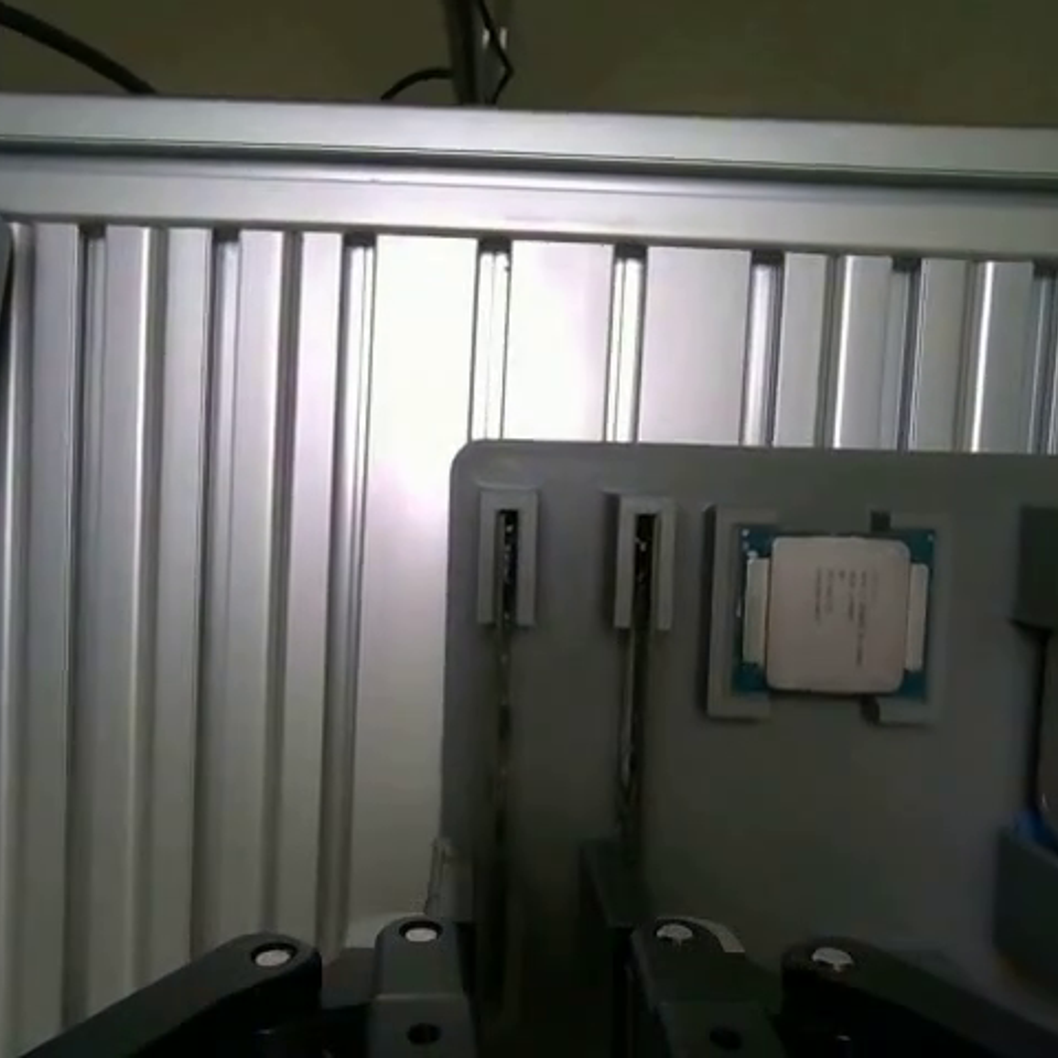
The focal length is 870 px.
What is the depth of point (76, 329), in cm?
25.8
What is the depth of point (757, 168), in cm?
24.8
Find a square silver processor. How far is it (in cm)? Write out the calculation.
Pixel: (838, 589)
Opposite edges: (835, 536), (835, 693)
Span in the image = 693 - 536 = 157 px
True span ≈ 4.3 cm
Distance from the camera = focal length × true span / span in the image = 870 × 4.3 / 157 = 23.8 cm
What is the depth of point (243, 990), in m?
0.094
